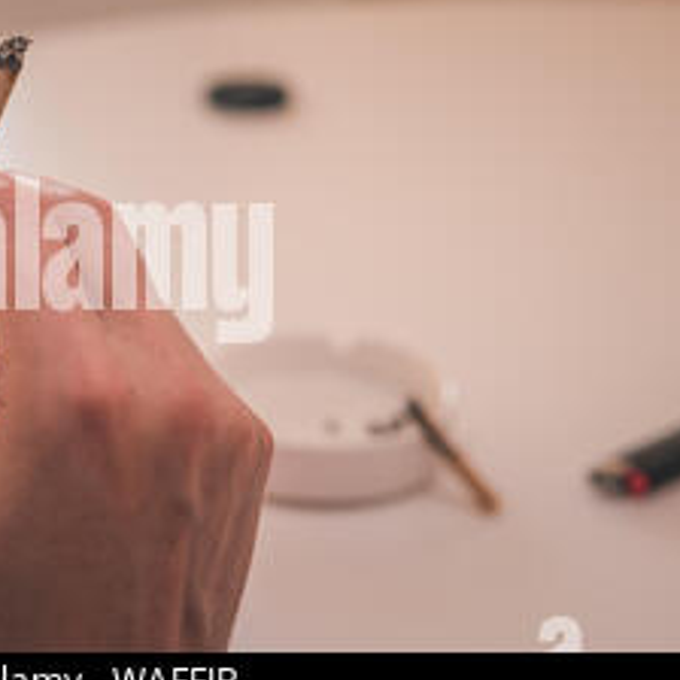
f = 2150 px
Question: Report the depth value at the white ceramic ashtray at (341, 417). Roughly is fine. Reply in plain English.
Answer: Close to 918 millimeters.

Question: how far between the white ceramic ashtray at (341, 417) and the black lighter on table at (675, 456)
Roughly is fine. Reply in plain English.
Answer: I get 142 millimeters.

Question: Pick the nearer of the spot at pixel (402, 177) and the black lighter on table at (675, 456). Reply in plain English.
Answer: Closer: the black lighter on table at (675, 456)

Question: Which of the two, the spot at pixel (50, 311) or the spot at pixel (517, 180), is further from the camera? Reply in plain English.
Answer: The spot at pixel (517, 180), I'd say.

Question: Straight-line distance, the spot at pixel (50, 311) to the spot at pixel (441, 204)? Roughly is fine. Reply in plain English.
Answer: Around 483 millimeters, point to point.

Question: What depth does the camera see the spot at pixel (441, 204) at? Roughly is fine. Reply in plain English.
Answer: Roughly 1114 millimeters.

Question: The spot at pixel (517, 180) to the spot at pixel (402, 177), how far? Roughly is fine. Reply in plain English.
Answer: Estimated: 63 millimeters.

